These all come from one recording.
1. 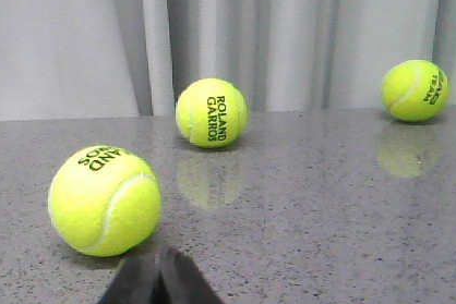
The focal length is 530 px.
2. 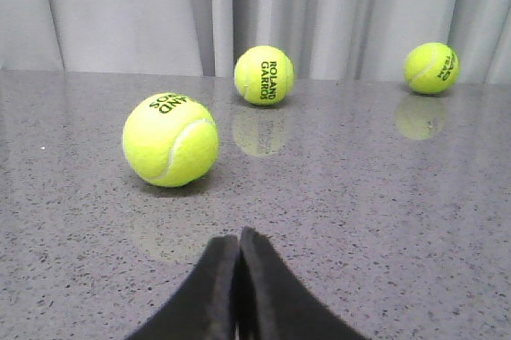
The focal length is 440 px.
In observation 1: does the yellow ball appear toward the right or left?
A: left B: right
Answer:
A
